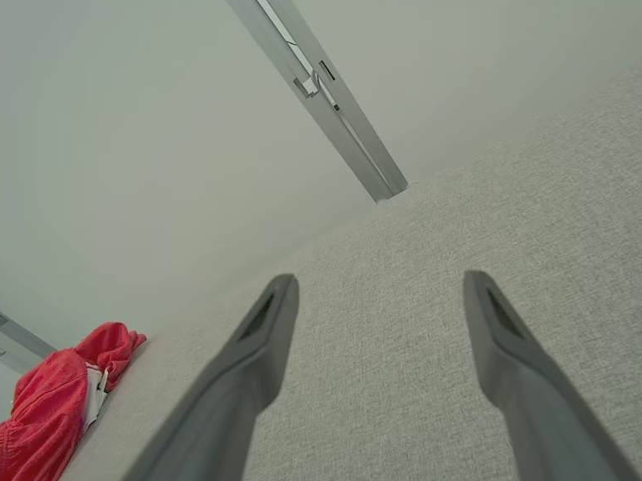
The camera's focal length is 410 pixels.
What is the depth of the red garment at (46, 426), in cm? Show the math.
Physical size ≈ 8.8 cm
Endpoints: (12, 405), (76, 445)
Size in pixels = √((76 − 12)² + (445 − 405)²) = 75 px
Distance = focal length × physical size / size in pixels = 410 × 8.8 / 75 = 48.1 cm
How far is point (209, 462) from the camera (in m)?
0.063
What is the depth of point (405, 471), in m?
0.212
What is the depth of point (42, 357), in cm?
103.7
